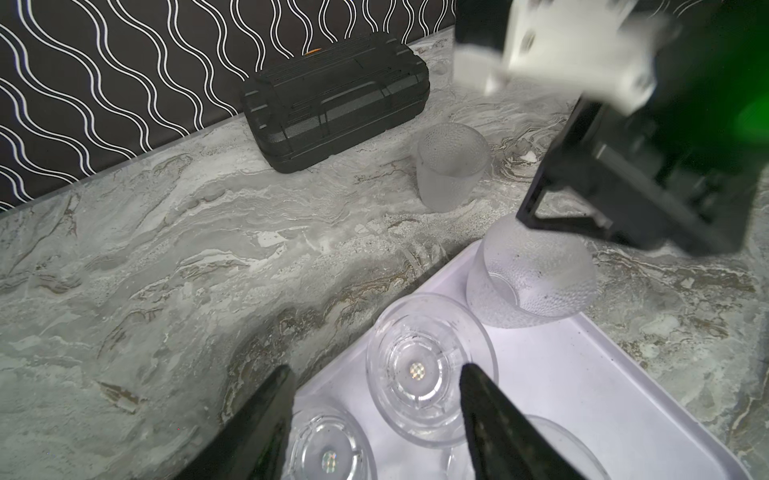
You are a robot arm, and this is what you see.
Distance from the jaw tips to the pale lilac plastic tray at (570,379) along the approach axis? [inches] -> roughly 3.7 in
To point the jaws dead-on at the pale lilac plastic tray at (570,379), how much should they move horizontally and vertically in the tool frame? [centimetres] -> right by 17.1 cm, down by 13.5 cm
